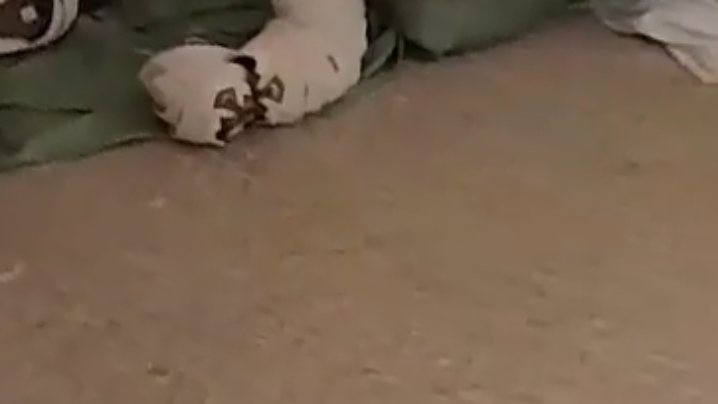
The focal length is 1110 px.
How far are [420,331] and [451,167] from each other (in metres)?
0.326

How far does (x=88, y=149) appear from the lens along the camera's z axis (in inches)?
62.24

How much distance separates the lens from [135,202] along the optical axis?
1480 millimetres

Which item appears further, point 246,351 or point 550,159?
point 550,159

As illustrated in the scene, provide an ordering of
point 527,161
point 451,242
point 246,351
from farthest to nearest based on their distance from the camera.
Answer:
point 527,161 → point 451,242 → point 246,351

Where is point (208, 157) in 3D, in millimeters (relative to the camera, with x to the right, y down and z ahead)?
(-211, -62, 1551)

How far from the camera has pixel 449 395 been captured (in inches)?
45.15

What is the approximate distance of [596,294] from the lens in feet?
4.137

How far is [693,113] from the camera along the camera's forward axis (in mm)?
1581

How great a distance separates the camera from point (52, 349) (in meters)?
1.232

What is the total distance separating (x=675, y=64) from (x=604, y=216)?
426 millimetres

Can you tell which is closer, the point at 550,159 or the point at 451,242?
the point at 451,242

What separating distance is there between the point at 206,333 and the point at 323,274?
0.157 m

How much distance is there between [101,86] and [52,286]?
0.506 metres

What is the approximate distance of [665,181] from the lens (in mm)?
1451

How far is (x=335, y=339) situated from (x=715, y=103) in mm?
712

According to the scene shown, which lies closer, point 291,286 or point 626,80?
point 291,286

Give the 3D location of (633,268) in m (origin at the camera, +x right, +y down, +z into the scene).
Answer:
(0.316, 0.076, 1.297)

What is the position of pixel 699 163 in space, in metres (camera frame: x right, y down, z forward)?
(0.446, -0.051, 1.482)

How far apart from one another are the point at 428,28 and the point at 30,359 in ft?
2.807

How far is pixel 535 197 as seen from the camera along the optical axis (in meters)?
1.432

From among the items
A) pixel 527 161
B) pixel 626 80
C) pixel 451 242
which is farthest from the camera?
pixel 626 80

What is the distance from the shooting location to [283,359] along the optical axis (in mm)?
1208
